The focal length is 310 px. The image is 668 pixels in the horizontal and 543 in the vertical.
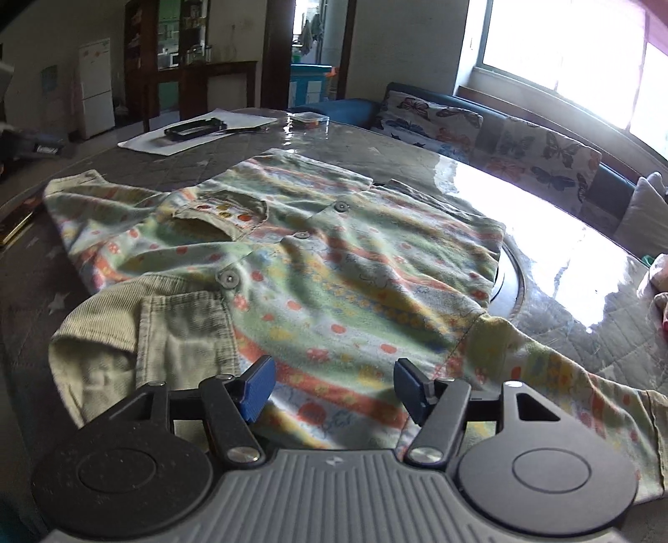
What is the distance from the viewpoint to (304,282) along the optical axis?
0.728 ft

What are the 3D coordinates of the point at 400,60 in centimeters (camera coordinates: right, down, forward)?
(43.8, -152.2, 161.7)

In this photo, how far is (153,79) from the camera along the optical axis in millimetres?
1941

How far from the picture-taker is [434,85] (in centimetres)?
161.7

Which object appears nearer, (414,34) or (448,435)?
(448,435)

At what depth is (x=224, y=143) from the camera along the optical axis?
1.518 ft

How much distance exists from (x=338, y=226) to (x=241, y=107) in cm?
287.8

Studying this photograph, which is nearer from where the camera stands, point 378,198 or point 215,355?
point 215,355

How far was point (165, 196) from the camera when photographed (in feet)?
0.90

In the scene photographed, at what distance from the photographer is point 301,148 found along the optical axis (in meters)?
0.46

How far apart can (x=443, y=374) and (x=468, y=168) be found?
471 mm

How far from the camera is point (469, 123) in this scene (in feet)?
4.83

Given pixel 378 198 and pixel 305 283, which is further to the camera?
pixel 378 198

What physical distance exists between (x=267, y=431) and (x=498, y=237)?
0.30 metres

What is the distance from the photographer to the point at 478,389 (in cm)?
16.6

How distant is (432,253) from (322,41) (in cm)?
440.5

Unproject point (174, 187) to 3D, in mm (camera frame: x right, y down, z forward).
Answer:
(-195, -125, 329)
